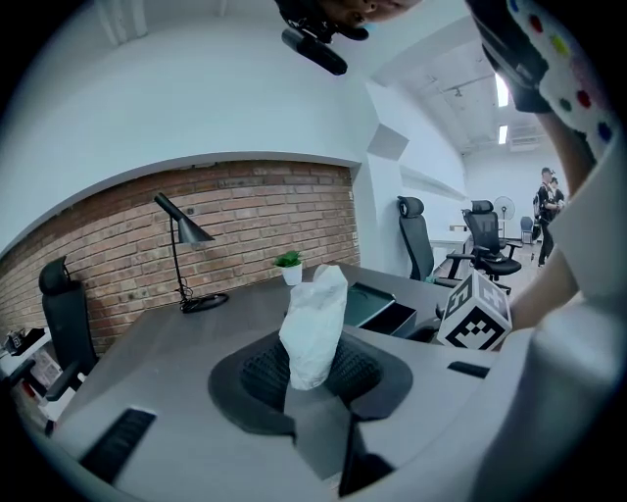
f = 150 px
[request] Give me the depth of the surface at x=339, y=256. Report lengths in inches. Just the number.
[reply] 42.7
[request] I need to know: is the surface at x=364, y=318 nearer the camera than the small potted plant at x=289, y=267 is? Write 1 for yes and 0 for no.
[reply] 1
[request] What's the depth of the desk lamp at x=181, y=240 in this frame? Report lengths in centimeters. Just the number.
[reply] 48.5
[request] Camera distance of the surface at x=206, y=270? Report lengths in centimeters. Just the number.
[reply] 68.1
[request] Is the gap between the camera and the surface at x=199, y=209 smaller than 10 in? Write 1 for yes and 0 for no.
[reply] 0
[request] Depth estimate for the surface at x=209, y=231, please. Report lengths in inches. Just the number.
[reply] 26.6
